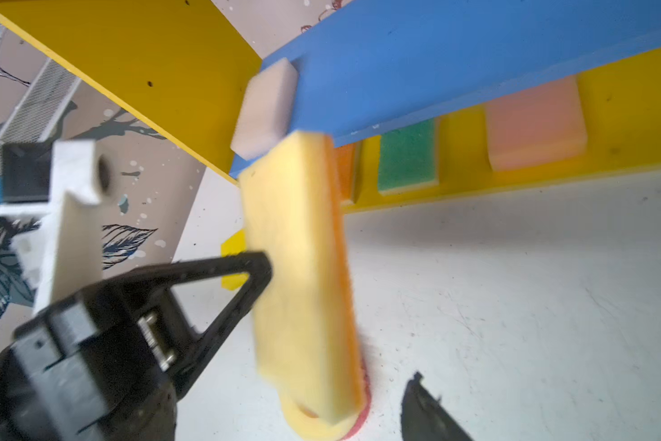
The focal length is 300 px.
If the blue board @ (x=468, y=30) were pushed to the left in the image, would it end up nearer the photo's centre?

Yes

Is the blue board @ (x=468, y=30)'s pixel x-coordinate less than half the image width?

No

